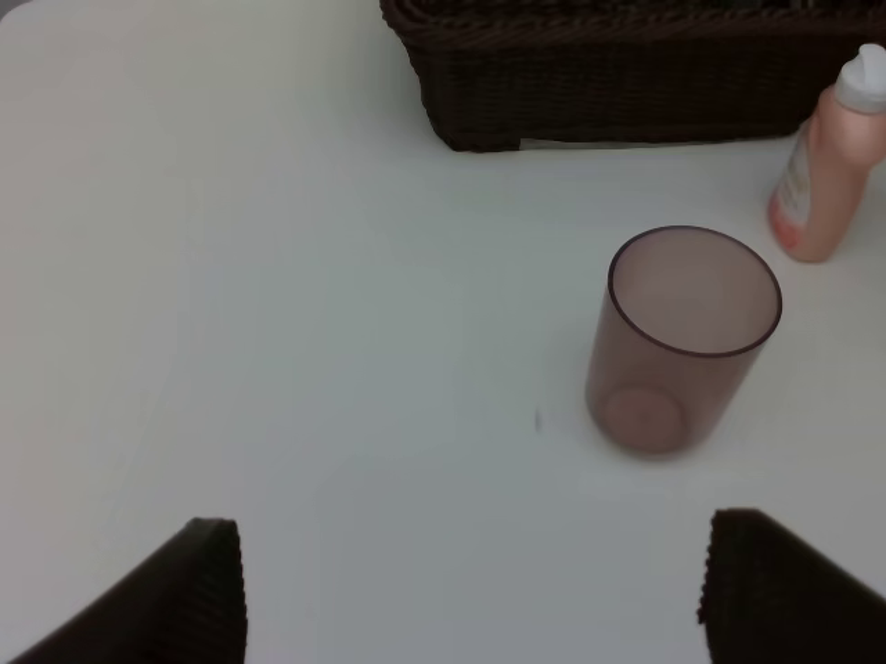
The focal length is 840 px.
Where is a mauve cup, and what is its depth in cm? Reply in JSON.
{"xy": [690, 314], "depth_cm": 37.7}
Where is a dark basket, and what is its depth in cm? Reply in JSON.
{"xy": [512, 69], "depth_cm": 46.6}
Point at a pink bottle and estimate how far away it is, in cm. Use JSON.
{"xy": [841, 144], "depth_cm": 41.9}
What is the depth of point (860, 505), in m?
0.390
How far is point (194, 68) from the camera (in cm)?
57.3
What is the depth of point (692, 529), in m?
0.383
